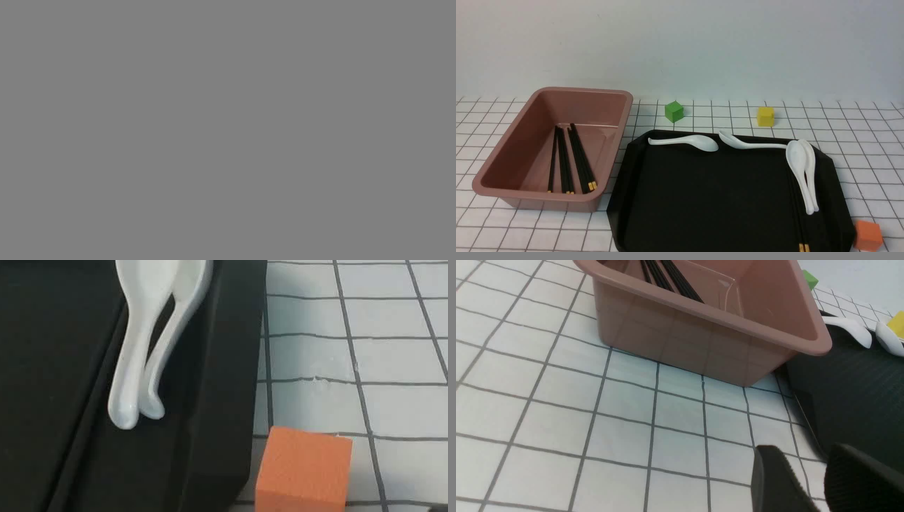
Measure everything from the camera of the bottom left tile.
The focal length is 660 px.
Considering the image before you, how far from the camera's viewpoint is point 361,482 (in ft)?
1.01

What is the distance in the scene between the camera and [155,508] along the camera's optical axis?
28.8 centimetres

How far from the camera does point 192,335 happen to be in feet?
1.23

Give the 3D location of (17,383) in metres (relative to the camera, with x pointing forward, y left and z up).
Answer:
(0.346, 0.109, 0.001)

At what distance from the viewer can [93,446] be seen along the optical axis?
1.032 ft

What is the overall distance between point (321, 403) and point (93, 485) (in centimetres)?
12.7

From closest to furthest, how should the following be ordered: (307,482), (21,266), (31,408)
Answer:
(307,482) → (31,408) → (21,266)

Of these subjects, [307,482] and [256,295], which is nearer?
[307,482]

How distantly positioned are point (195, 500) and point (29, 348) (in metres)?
0.15

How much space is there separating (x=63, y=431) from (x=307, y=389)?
0.13 m

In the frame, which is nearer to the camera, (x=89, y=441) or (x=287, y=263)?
(x=89, y=441)

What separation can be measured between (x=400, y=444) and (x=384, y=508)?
42 mm

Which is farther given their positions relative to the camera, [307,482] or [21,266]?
[21,266]

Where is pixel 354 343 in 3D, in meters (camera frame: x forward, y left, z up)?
(0.386, -0.076, 0.025)

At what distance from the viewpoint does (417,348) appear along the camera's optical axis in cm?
38.2

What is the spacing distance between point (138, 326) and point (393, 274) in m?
0.19

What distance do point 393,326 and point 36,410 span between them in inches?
8.39

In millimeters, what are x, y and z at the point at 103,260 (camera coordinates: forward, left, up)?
(434, 79, 83)

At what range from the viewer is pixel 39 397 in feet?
1.11

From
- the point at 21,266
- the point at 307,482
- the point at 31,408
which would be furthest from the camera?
the point at 21,266

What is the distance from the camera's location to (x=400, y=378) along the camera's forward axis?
14.29 inches

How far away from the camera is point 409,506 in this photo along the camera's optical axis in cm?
29.8

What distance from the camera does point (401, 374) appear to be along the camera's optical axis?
0.36 metres
